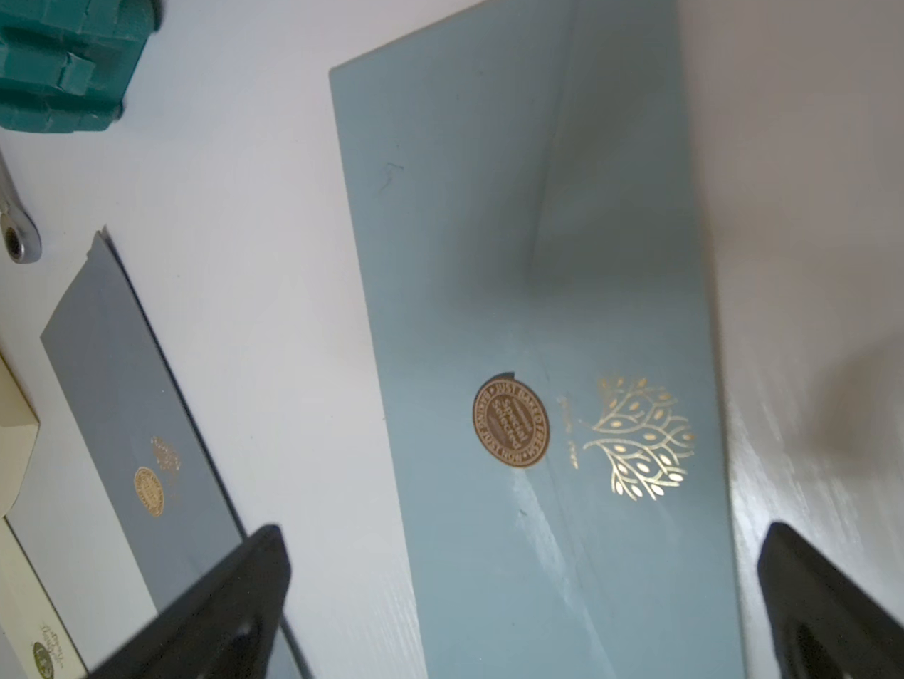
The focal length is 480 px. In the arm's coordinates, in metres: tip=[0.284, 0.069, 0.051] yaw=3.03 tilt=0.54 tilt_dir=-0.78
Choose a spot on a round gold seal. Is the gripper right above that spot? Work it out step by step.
Round gold seal: at (508, 409)
Going straight down, the gripper lands at: (589, 452)
Offset right in the image: about -0.026 m
Offset up in the image: about 0.007 m
Image right, in the arm's axes = (cos(yaw), sin(yaw)) = (cos(3.03), sin(3.03)) = (-0.994, 0.111)
Image up, in the arm's axes = (-sin(yaw), cos(yaw)) = (-0.111, -0.994)
Move = offset right * image right + offset up * image up = -0.026 * (-0.994, 0.111) + 0.007 * (-0.111, -0.994) = (0.025, -0.010) m
Goal = tip + move = (0.284, 0.069) + (0.025, -0.010) = (0.309, 0.059) m
Length of the move = sqrt(0.025^2 + (-0.010)^2) = 0.027 m
Lined up (within 0.02 m)? 0.027 >= 0.02, so no
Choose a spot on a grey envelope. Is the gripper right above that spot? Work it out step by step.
Grey envelope: at (181, 525)
Going straight down, the gripper lands at: (589, 452)
Offset right in the image: about -0.214 m
Offset up in the image: about -0.086 m
Image right, in the arm's axes = (cos(yaw), sin(yaw)) = (cos(3.03), sin(3.03)) = (-0.994, 0.111)
Image up, in the arm's axes = (-sin(yaw), cos(yaw)) = (-0.111, -0.994)
Move = offset right * image right + offset up * image up = -0.214 * (-0.994, 0.111) + (-0.086) * (-0.111, -0.994) = (0.222, 0.062) m
Goal = tip + move = (0.284, 0.069) + (0.222, 0.062) = (0.506, 0.131) m
Length of the move = sqrt(0.222^2 + 0.062^2) = 0.230 m
Lined up (within 0.02 m)? 0.230 >= 0.02, so no
